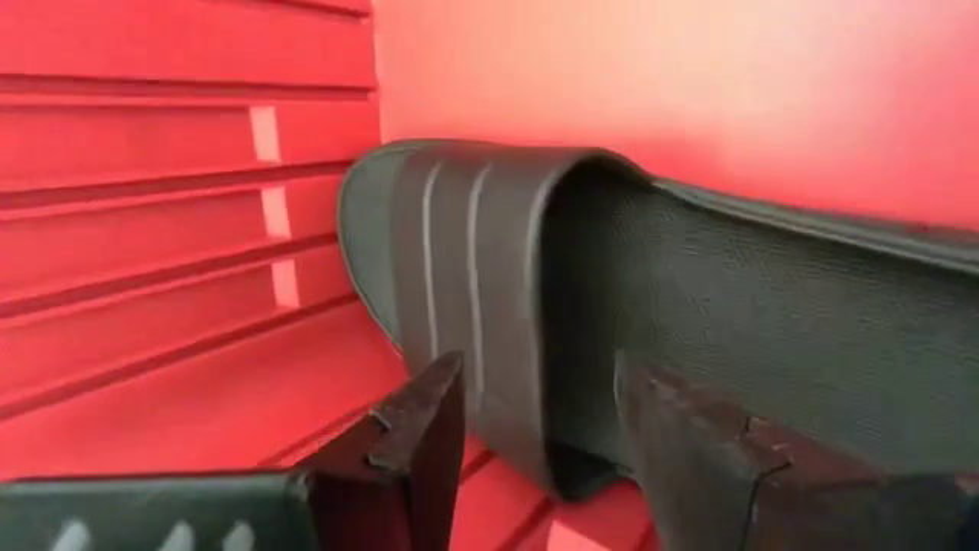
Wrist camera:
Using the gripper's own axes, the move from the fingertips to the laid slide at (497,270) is 1 cm left, 1 cm up and 3 cm forward.
